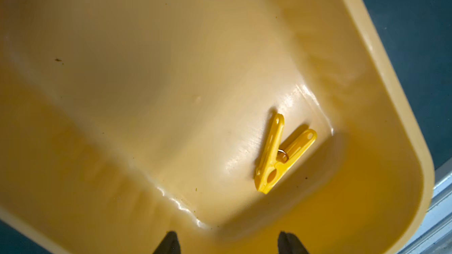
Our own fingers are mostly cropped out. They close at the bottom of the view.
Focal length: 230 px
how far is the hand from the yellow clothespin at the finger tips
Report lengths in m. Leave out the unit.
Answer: 0.074
